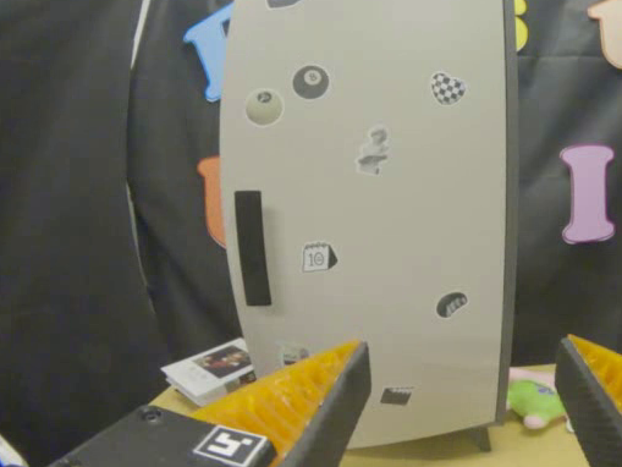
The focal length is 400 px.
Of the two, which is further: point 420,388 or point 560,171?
point 560,171

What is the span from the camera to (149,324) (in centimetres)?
127.6

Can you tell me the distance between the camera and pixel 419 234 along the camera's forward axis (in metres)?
0.485

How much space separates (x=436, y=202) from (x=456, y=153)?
7.6 cm

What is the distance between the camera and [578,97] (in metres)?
0.811

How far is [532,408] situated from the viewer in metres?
0.642

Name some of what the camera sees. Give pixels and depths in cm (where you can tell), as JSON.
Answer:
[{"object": "small white box", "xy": [212, 368], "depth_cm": 86.9}, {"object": "tall light-grey shoe cabinet", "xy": [374, 199], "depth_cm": 47.3}, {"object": "dark vertical handle", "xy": [252, 248]}]

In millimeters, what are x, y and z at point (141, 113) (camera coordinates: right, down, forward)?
(-599, -420, 1201)

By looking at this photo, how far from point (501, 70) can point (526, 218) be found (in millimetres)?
612

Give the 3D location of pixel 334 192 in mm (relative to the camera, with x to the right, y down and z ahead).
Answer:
(26, -54, 468)

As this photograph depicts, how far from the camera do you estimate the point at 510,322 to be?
52.0cm

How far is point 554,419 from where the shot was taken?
66.3cm

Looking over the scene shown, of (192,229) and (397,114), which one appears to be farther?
(192,229)

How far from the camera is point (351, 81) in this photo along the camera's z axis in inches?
17.26

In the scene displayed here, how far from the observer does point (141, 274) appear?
125.9cm

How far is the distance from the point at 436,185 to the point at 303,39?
0.263m

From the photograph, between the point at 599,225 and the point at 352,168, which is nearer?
the point at 352,168

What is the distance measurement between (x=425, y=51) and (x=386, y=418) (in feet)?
1.945
